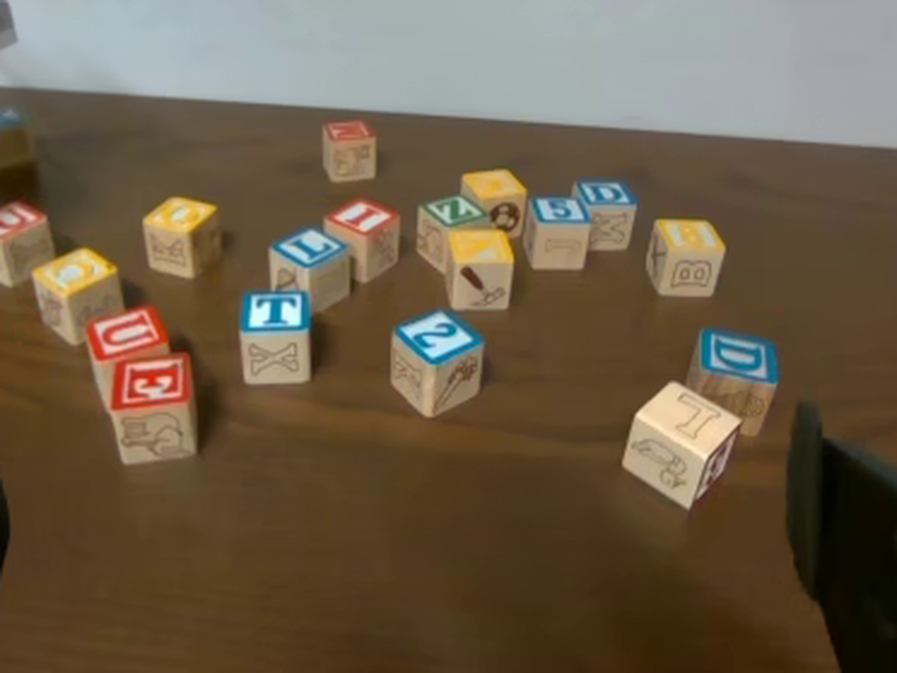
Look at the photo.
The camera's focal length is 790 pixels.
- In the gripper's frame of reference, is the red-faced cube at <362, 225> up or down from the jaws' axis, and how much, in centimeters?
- Down 9.6 cm.
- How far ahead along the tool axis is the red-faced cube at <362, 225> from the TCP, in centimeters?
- 30.7 cm.
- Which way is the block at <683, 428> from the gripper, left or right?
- Right.
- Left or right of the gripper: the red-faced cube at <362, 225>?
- Left.
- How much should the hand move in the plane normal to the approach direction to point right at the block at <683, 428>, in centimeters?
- Right 11.1 cm, down 12.0 cm.
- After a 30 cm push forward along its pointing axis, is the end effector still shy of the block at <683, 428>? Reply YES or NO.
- NO.
